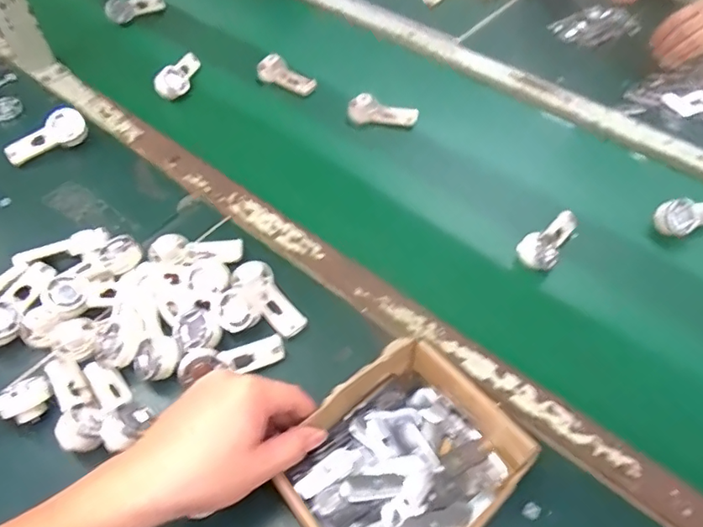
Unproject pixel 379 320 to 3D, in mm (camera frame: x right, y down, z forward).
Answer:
(28, 58, 526)

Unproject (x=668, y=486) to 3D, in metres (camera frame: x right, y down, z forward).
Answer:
(0.265, 0.187, 0.439)

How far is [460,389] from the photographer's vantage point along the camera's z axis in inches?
17.51

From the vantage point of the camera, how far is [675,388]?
0.532 metres

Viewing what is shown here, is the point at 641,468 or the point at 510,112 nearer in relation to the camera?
the point at 641,468

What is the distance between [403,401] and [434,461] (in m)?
0.056

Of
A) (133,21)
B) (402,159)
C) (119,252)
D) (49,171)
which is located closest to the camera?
(119,252)

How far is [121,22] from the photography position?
0.828m

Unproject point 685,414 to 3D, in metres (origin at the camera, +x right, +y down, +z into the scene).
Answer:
(0.330, 0.149, 0.519)

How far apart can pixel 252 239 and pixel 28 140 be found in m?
0.308

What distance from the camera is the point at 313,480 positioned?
418 mm

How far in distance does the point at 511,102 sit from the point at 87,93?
23.21 inches

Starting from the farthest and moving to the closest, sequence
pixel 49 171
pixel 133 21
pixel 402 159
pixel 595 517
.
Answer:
pixel 133 21, pixel 402 159, pixel 49 171, pixel 595 517

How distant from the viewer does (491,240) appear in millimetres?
653

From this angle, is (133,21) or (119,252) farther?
(133,21)

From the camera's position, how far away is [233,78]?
0.752 meters

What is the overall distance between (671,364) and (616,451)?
0.491 ft

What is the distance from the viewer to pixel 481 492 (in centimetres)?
42.5

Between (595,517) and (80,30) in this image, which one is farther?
(80,30)

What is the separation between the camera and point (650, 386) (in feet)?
1.785

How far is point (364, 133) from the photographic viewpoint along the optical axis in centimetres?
71.1

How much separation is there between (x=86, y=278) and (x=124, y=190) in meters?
0.137

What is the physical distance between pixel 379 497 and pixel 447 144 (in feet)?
1.539
